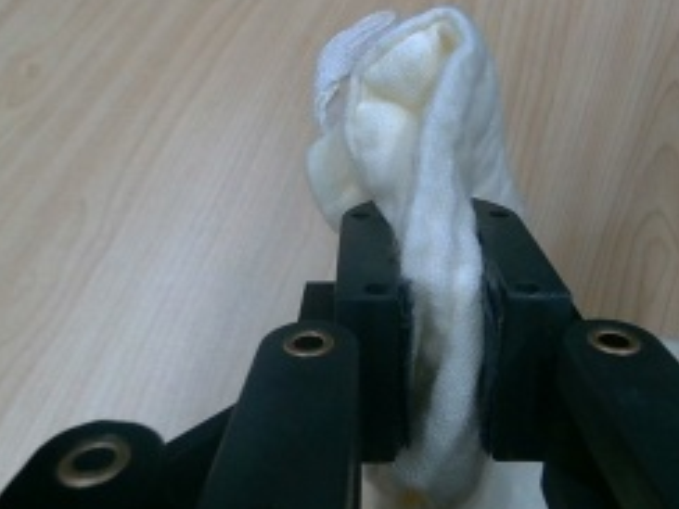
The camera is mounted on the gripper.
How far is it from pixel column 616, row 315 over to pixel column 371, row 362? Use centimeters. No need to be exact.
18

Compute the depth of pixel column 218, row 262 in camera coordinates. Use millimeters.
251

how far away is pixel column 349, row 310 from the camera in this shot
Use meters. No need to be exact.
0.08

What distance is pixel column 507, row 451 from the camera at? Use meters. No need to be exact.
0.09

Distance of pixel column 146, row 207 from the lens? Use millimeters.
266

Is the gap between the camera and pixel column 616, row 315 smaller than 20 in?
Yes.

